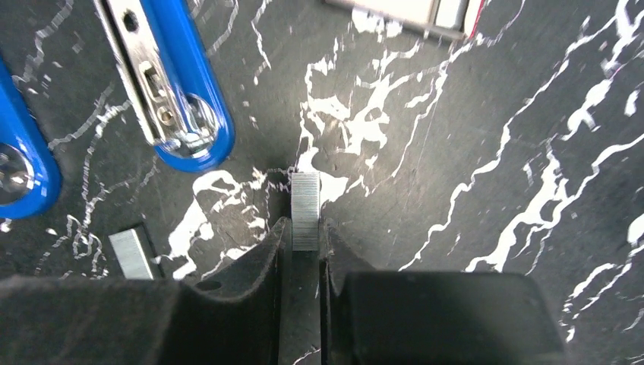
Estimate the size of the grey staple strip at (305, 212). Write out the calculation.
True span ≈ 3.5 cm
Edge pixels: (305, 172), (305, 250)
Apparent span = 250 - 172 = 78 px
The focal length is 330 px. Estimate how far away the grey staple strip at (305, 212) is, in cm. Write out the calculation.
Depth = focal length * true span / apparent span = 330 * 3.5 / 78 = 14.8 cm
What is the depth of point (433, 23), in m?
0.151
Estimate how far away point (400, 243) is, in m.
0.169
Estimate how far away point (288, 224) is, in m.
0.135
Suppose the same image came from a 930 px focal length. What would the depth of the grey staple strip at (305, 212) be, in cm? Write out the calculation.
Depth = focal length * true span / apparent span = 930 * 3.5 / 78 = 41.7 cm
